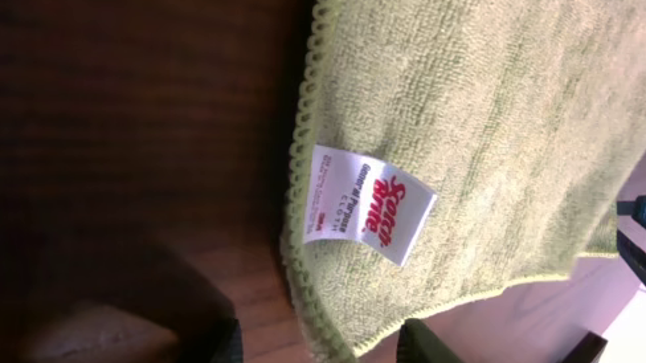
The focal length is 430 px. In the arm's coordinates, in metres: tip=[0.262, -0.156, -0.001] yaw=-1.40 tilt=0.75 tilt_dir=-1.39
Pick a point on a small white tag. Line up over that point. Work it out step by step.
Small white tag: pixel (369, 202)
Spot straight below the gripper: (310, 339)
Error right in the picture ≈ 0.023 m
Error up in the picture ≈ 0.024 m
Picture right, in the arm's axes = (cos(yaw), sin(yaw)) = (cos(-1.40), sin(-1.40)) = (0.170, -0.985)
Picture up, in the arm's axes = (-sin(yaw), cos(yaw)) = (0.985, 0.170)
Move = error right * picture right + error up * picture up = 0.023 * (0.170, -0.985) + 0.024 * (0.985, 0.170) = (0.028, -0.019) m
Target = tip + move = (0.262, -0.156) + (0.028, -0.019) = (0.290, -0.175) m
Distance to move = sqrt(0.028^2 + (-0.019)^2) = 0.034 m
Lined up before the move (within 0.02 m)? 0.034 >= 0.02, so no
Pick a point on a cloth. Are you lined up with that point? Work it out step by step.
Cloth: pixel (495, 54)
Spot straight below the gripper: (310, 339)
Error right in the picture ≈ 0.078 m
Error up in the picture ≈ 0.053 m
Picture right, in the arm's axes = (cos(yaw), sin(yaw)) = (cos(-1.40), sin(-1.40)) = (0.170, -0.985)
Picture up, in the arm's axes = (-sin(yaw), cos(yaw)) = (0.985, 0.170)
Move = error right * picture right + error up * picture up = 0.078 * (0.170, -0.985) + 0.053 * (0.985, 0.170) = (0.065, -0.068) m
Target = tip + move = (0.262, -0.156) + (0.065, -0.068) = (0.327, -0.224) m
Distance to move = sqrt(0.065^2 + (-0.068)^2) = 0.094 m
Lined up (within 0.02 m)? 0.094 >= 0.02, so no
